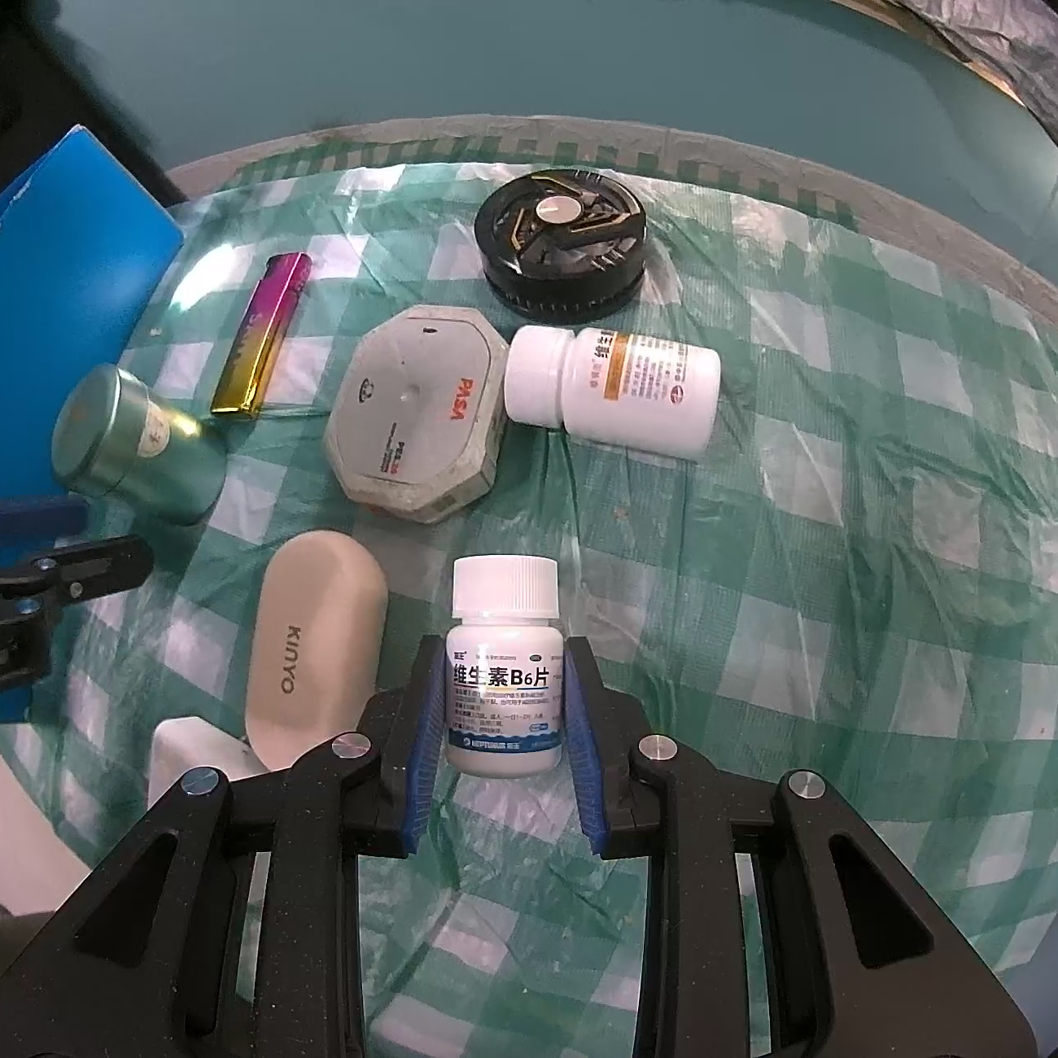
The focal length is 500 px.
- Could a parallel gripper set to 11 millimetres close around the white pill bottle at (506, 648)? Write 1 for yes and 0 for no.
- 0
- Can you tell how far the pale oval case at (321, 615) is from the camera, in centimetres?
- 12.6 centimetres.
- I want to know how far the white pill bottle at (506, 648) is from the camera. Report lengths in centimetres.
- Maybe 10.4 centimetres.
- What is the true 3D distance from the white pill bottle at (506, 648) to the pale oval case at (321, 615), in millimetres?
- It's about 54 millimetres.
